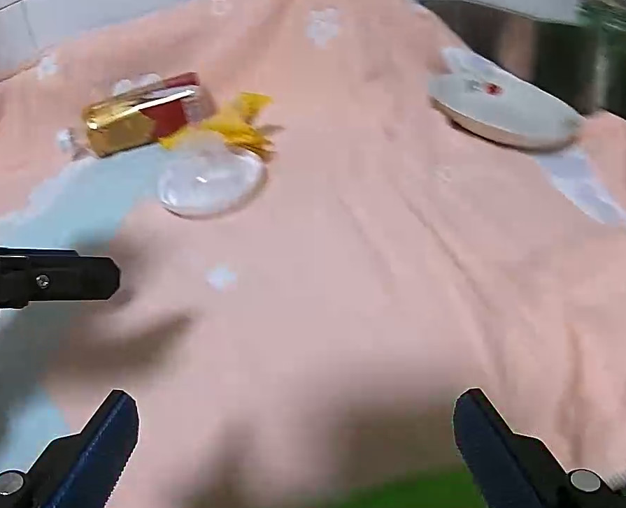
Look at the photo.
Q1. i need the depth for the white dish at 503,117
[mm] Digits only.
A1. 446

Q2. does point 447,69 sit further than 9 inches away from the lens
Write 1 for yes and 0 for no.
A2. 1

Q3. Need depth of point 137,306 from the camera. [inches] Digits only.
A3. 10.5

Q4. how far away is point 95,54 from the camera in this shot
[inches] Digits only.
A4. 17.6

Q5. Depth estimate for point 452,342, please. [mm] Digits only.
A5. 224

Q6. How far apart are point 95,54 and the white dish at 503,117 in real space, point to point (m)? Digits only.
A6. 0.499

